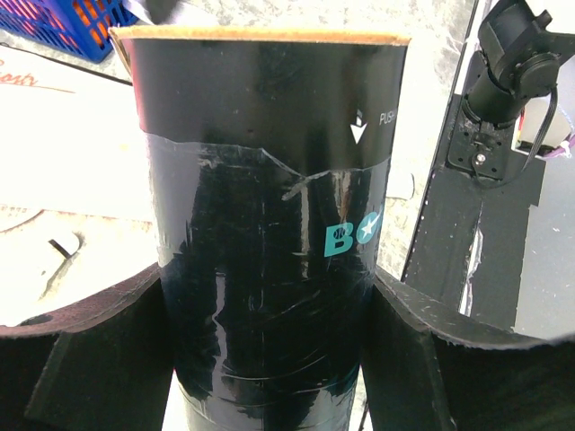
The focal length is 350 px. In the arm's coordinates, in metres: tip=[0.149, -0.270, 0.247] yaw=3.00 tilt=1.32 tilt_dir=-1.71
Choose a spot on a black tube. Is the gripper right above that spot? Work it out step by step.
Black tube: pixel (268, 190)
Where the gripper would land: (272, 259)
Gap right in the image: about 0.005 m
Gap up in the image: about -0.012 m (measured parallel to the ground, though from here the point appears above the landing spot)
Image right, in the arm's axes = (cos(yaw), sin(yaw)) = (cos(3.00), sin(3.00)) = (-0.990, 0.141)
Image up, in the arm's axes = (-sin(yaw), cos(yaw)) = (-0.141, -0.990)
Move = gap right * image right + gap up * image up = 0.005 * (-0.990, 0.141) + (-0.012) * (-0.141, -0.990) = (-0.003, 0.013) m
New position = tip + move = (0.149, -0.270) + (-0.003, 0.013) = (0.146, -0.257) m
Distance to move = sqrt((-0.003)^2 + 0.013^2) = 0.013 m
Lined up (within 0.02 m)? 0.013 < 0.02, so yes
